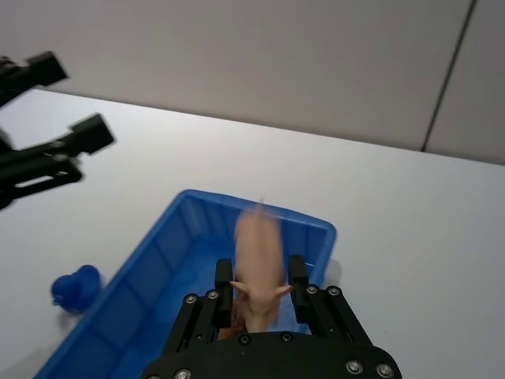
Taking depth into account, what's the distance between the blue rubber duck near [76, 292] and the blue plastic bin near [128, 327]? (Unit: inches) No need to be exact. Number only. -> 3
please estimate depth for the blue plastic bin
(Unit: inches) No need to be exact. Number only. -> 12
